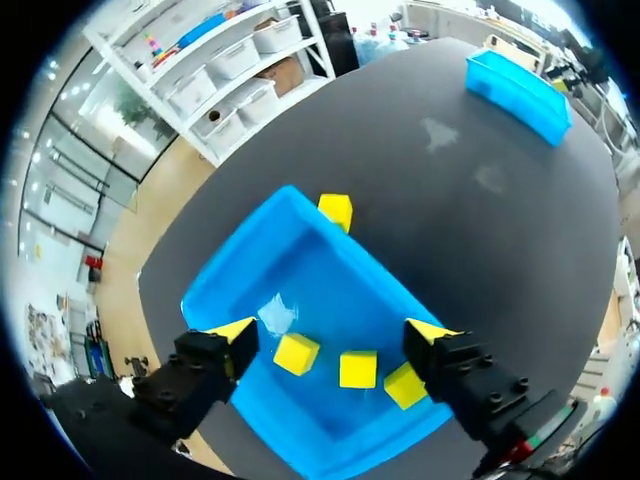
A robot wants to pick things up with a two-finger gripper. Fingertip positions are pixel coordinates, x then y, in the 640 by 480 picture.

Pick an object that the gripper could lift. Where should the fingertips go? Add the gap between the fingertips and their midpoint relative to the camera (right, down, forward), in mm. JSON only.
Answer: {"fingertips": [[279, 340], [325, 361]], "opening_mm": 52, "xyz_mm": [-28, 107, 189]}

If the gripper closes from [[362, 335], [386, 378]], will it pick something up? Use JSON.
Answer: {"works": false, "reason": "blocked"}

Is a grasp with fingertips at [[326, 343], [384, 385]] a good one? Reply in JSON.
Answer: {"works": false, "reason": "blocked"}

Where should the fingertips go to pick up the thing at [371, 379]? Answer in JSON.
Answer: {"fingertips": [[333, 364], [388, 365]]}

